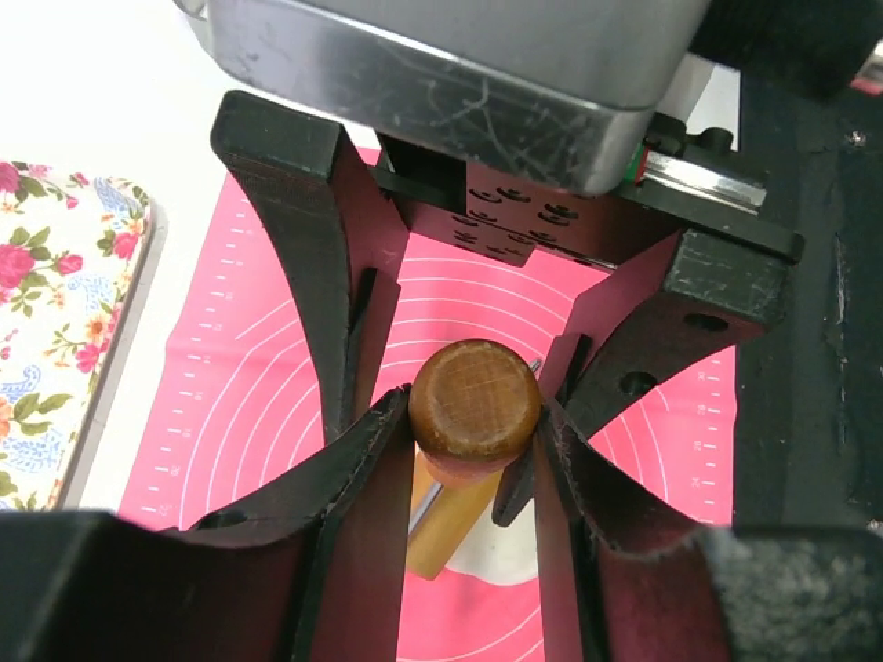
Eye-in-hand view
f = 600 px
For someone standing in front of the camera and facing it, is the floral tray located at <33, 233> to their right or left?
Answer: Right
If you were aiming the camera, would you swing it left or right to put the floral tray located at <33, 233> dead centre?
Answer: Left
